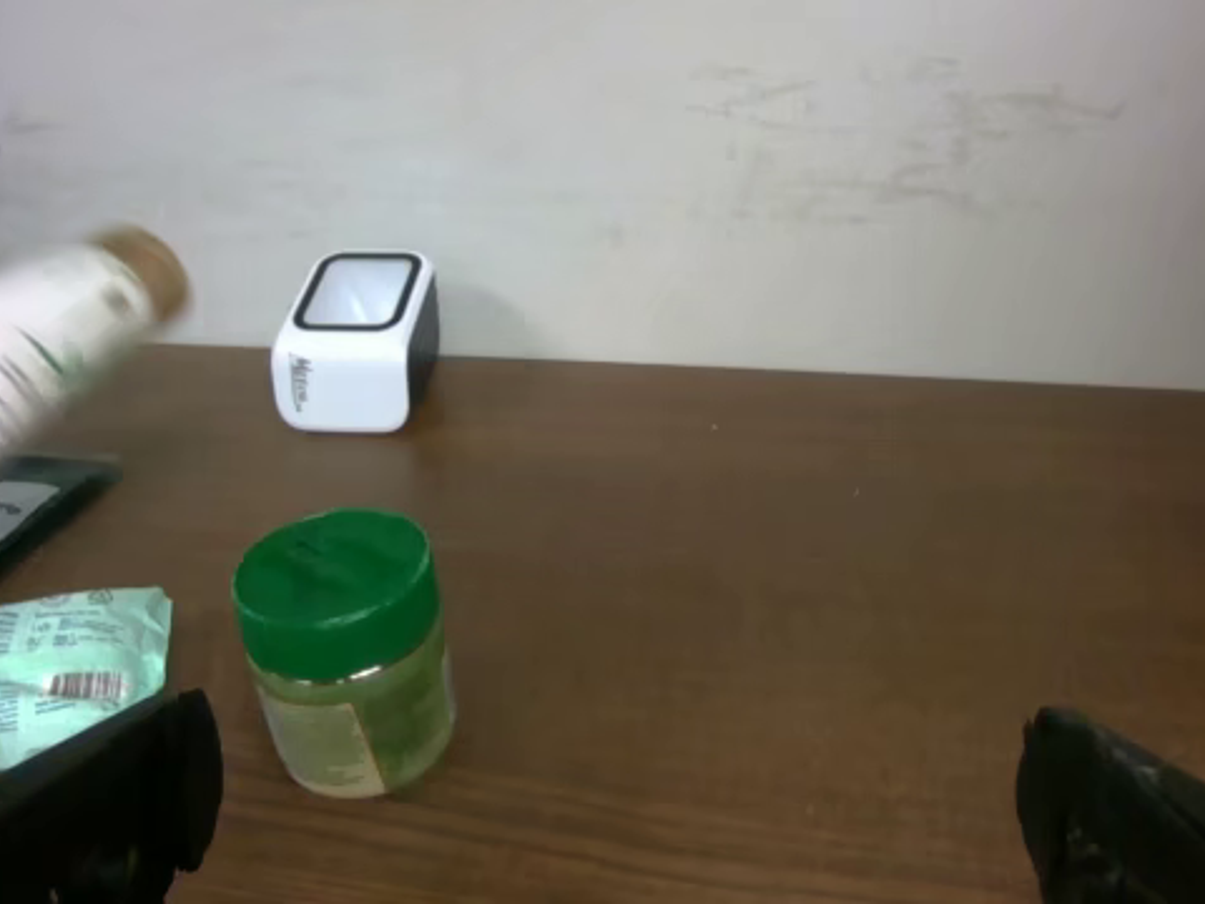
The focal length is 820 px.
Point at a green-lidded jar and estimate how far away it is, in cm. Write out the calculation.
Location: (335, 588)
Opposite edges: (323, 515), (369, 795)
Span in pixels = √((369 − 323)² + (795 − 515)²) = 284 px
Actual span ≈ 9.9 cm
Depth = focal length × actual span / span in pixels = 820 × 9.9 / 284 = 28.6 cm
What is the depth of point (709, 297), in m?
0.609
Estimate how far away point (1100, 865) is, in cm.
7.9
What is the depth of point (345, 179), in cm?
60.7
